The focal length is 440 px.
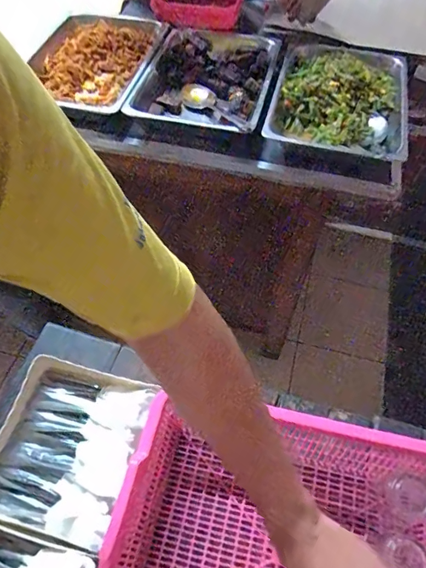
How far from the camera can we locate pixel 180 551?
540 millimetres

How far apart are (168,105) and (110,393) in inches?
23.99

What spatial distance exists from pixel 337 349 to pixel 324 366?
0.07m

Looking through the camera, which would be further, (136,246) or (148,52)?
(148,52)

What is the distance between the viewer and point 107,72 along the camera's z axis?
1036 mm

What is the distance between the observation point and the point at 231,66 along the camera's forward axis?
0.99 metres

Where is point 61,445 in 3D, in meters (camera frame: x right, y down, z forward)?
(-0.212, 0.225, 0.609)

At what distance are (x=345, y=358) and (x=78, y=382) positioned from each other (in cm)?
93.7

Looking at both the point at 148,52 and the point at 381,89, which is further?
the point at 148,52

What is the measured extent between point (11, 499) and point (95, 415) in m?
0.14

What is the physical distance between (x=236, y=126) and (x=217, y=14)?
1.446 feet

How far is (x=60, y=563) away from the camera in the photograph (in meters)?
0.50

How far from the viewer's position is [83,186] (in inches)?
11.47

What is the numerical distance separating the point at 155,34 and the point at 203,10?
0.447ft

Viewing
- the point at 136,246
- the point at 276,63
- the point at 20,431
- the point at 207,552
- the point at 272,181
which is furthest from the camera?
the point at 276,63

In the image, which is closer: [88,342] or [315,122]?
[88,342]

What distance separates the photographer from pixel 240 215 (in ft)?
2.99

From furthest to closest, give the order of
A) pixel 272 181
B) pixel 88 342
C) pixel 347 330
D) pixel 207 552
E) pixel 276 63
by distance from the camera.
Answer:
pixel 347 330 → pixel 276 63 → pixel 272 181 → pixel 88 342 → pixel 207 552

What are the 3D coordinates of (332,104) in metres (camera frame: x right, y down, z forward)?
(0.239, -0.359, 0.875)

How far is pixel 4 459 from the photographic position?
0.60 meters

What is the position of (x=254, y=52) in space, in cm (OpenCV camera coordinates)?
(9.8, -54.8, 103.2)

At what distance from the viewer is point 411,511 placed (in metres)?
0.55

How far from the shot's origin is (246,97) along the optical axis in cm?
91.1
